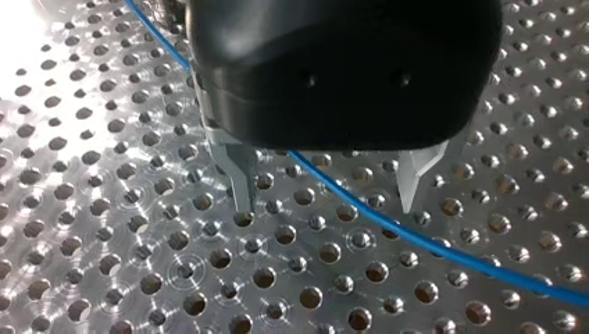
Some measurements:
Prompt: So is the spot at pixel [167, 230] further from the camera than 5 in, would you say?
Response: Yes.

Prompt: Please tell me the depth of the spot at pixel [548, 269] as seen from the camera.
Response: Roughly 6.7 in.

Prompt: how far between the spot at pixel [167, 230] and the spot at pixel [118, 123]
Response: Best guess: 2.6 in.

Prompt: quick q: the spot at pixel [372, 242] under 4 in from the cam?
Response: No.

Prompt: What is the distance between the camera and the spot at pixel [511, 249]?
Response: Approximately 6.9 in.

